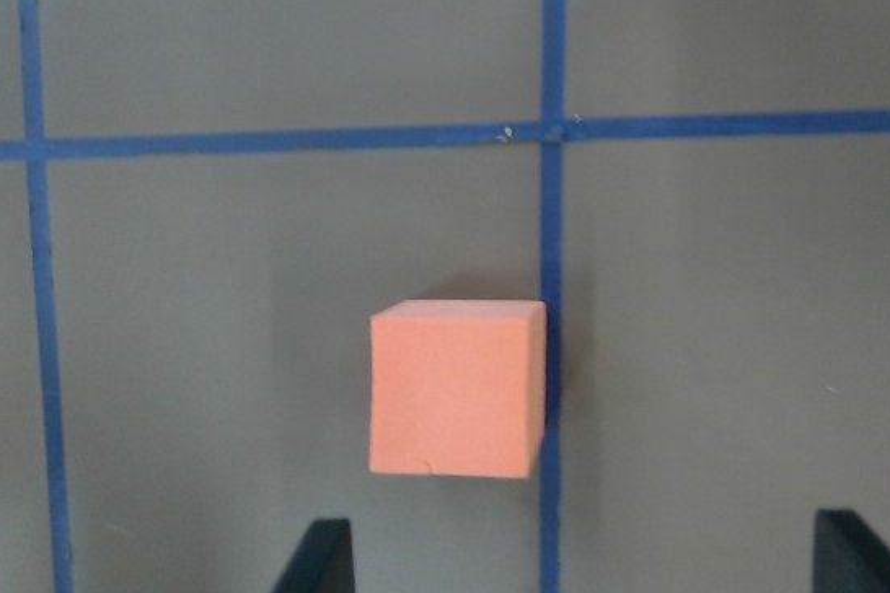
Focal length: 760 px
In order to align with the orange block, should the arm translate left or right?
Should be left.
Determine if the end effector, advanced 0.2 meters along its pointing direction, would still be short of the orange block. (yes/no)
No.
